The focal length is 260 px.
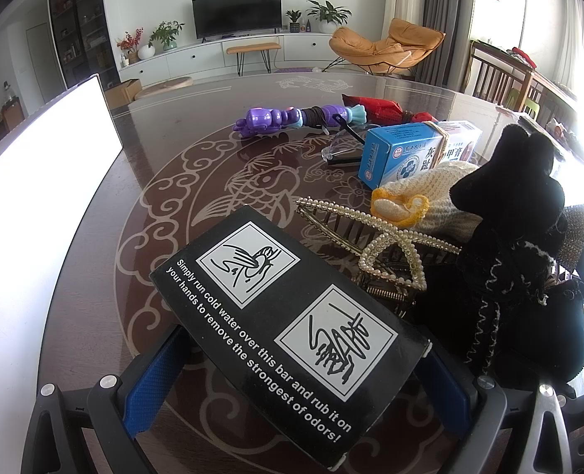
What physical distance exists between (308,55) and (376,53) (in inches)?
42.31

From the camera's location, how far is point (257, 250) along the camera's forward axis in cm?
10.2

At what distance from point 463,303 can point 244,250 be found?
3.71 inches

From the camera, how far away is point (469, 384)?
5.8cm

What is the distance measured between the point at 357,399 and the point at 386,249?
0.246 feet

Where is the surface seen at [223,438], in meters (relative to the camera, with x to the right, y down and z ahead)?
(-0.030, 0.085, 0.081)

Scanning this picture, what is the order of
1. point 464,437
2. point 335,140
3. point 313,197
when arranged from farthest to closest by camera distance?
point 335,140 → point 313,197 → point 464,437

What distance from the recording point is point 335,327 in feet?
0.265

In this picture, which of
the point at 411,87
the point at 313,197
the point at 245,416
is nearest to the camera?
the point at 245,416

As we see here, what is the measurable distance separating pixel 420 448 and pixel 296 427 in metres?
0.068

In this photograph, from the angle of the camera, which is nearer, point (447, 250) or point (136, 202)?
point (447, 250)

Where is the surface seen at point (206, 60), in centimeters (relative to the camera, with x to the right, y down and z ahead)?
(-87.3, -182.3, 205.2)

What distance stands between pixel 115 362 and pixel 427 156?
243 millimetres

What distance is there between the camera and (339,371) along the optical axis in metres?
0.071

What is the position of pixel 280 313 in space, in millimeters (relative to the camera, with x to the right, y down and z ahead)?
(-4, 26, 84)

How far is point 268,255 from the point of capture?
101 millimetres

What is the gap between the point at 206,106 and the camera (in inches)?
11.85

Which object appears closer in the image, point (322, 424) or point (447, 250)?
point (322, 424)

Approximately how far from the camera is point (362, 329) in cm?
8.0

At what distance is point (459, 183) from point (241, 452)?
14.7 cm

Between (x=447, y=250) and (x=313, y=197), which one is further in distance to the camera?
(x=313, y=197)

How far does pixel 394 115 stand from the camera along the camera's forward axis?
0.236 meters

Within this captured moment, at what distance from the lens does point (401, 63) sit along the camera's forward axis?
4.502 ft
